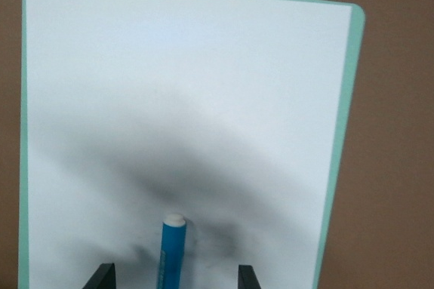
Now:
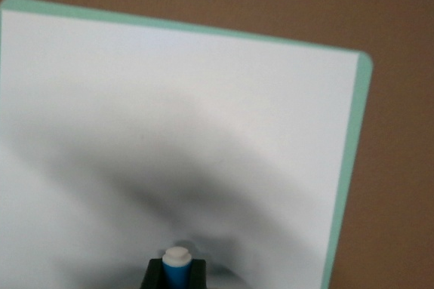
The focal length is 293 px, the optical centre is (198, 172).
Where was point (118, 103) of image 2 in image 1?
[131, 63]
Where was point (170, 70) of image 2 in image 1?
[176, 31]
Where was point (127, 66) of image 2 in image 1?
[139, 29]
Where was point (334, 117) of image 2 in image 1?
[326, 68]
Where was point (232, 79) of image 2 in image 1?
[232, 37]
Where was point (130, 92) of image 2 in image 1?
[141, 52]
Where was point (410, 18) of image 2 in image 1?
out of view
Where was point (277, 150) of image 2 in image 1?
[275, 100]
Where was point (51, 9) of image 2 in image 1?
out of view
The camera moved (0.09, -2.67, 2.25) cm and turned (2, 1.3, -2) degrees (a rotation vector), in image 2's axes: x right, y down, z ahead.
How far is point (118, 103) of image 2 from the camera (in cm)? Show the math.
Match in image 1: (131, 63)
Lens distortion: small
Corrected for the turn = (131, 63) rotated by (-2, -1.3, 2) degrees = (128, 72)
Parallax in y = 72 - 103 = -31 px
Pixels from centre = 72 - 172 = -100 px
Depth = (focal length * move down - pixels from centre * move ahead) / parallax = (293 * (-2.67) - (-100) * 2.25) / (-31) = (-782.31 - (-225)) / (-31) = -557.31 / (-31) = 18.0 cm
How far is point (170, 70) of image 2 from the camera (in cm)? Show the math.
Match in image 1: (176, 31)
Lens distortion: small
Corrected for the turn = (176, 31) rotated by (-2, -1.3, 2) degrees = (174, 42)
Parallax in y = 42 - 70 = -28 px
Pixels from centre = 42 - 172 = -130 px
Depth = (focal length * move down - pixels from centre * move ahead) / parallax = (293 * (-2.67) - (-130) * 2.25) / (-28) = (-782.31 - (-292.5)) / (-28) = -489.81 / (-28) = 17.5 cm
